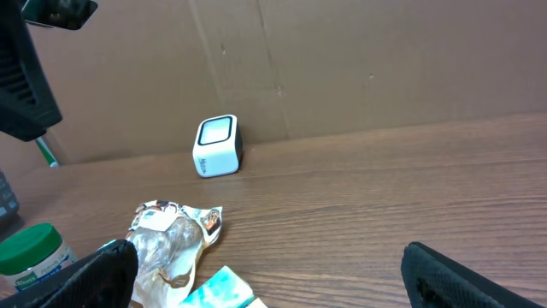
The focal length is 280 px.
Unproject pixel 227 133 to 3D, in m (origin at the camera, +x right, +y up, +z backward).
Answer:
(-0.090, 0.040, -0.570)

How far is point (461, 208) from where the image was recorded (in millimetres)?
337

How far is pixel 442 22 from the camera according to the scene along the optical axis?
0.475m

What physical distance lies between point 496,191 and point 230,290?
0.348m

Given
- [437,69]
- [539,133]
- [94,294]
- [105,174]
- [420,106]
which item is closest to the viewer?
[94,294]

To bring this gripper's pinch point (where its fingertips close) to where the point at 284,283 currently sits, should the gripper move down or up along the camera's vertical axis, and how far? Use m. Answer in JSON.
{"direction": "down", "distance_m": 0.107}

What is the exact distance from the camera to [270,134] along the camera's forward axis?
2.160 ft

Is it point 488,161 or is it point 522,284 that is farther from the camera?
point 488,161

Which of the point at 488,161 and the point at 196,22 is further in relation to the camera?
the point at 196,22

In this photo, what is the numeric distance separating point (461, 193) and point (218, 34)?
1.703 ft

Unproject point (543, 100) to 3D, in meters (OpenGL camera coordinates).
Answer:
(0.488, 0.093, -0.492)

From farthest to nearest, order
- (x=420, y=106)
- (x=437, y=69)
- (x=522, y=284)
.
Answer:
1. (x=420, y=106)
2. (x=437, y=69)
3. (x=522, y=284)

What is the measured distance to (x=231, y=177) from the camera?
55.0 cm

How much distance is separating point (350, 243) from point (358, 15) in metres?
0.404

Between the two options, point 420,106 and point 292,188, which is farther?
point 420,106

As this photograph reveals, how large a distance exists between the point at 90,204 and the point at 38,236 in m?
0.258

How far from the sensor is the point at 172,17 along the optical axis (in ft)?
1.932

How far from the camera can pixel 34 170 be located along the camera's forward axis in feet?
2.962

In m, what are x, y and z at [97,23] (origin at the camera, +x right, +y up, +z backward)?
(-0.407, 0.302, -0.642)

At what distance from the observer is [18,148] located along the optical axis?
2.862 feet

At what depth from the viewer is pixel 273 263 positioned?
33.1 centimetres

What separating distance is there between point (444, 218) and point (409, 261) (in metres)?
0.294

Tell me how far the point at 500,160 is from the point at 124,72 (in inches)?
30.89

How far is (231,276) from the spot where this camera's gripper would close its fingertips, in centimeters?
22.3

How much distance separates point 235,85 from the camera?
0.623 m

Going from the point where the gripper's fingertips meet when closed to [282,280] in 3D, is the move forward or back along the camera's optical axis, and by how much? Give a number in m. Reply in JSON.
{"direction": "forward", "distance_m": 0.212}

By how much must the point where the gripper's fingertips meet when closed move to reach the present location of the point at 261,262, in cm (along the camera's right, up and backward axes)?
(-1.2, -9.8, -24.2)
